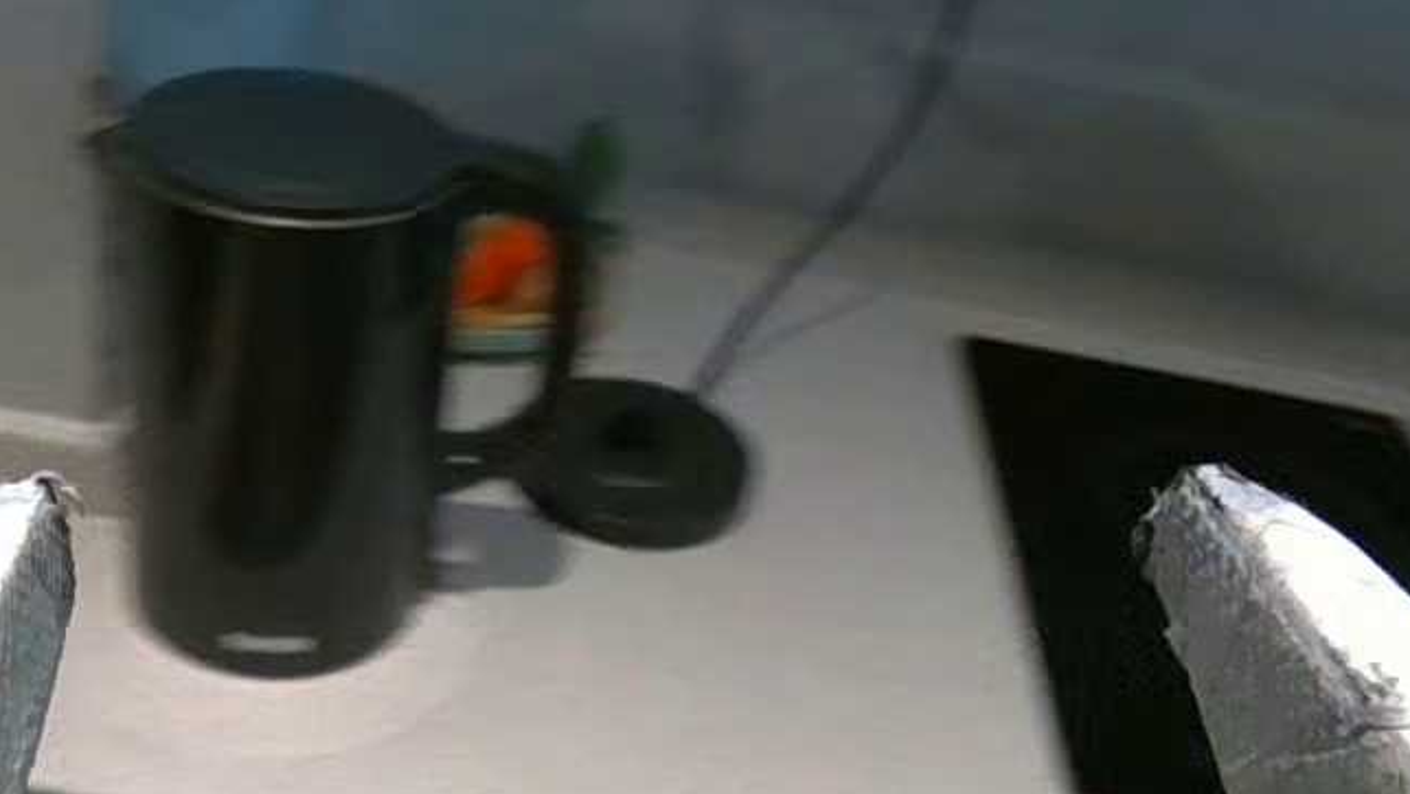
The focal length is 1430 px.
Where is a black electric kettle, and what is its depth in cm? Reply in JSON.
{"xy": [297, 187], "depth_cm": 50.8}
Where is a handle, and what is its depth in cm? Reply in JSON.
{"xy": [512, 176], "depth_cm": 53.4}
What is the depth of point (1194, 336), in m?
0.987
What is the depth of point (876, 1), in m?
0.888
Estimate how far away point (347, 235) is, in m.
0.502
